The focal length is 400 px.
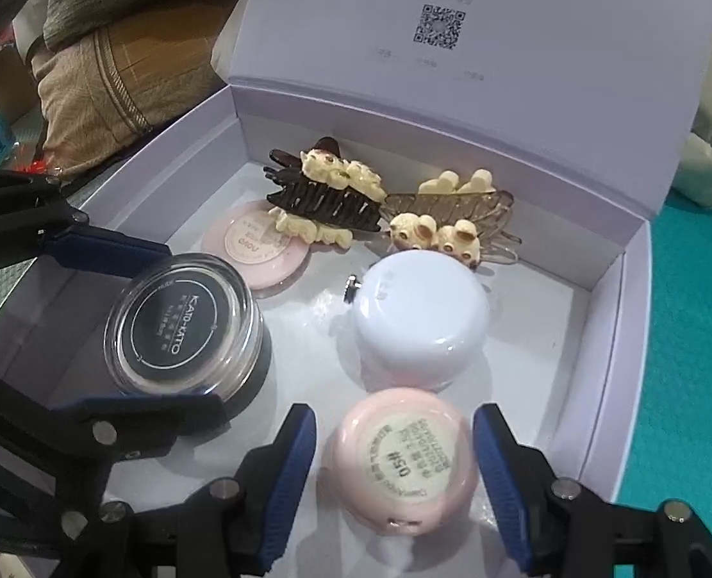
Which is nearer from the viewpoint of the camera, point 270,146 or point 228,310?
point 228,310

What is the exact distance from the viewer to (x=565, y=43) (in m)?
0.113

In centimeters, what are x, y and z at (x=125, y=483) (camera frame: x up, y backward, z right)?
(-7.8, -12.9, -9.8)

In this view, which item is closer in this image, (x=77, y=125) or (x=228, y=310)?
(x=228, y=310)

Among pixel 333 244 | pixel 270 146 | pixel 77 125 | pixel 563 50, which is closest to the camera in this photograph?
pixel 563 50

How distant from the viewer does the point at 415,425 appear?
0.103 m

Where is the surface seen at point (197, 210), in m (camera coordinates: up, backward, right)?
(0.044, -0.206, -0.090)

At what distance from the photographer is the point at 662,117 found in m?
0.104

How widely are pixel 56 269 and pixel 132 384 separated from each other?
69mm

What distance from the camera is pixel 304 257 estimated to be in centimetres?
18.2

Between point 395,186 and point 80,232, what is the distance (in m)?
0.139

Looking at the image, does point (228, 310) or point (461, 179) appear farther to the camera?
point (461, 179)

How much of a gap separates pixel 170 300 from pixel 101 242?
38mm

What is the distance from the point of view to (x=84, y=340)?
6.36 inches

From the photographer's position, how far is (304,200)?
0.160m

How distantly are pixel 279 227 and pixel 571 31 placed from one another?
14.4 cm

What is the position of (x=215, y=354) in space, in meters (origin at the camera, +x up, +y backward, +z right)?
(-0.021, -0.126, -0.048)

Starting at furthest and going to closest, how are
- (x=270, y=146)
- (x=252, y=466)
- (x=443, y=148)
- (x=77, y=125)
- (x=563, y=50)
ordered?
(x=77, y=125) > (x=270, y=146) > (x=443, y=148) > (x=563, y=50) > (x=252, y=466)

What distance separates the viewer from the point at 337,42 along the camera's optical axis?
153 mm

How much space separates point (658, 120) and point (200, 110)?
20.7 cm

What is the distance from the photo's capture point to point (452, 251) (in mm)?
141

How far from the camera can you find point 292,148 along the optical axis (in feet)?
0.660
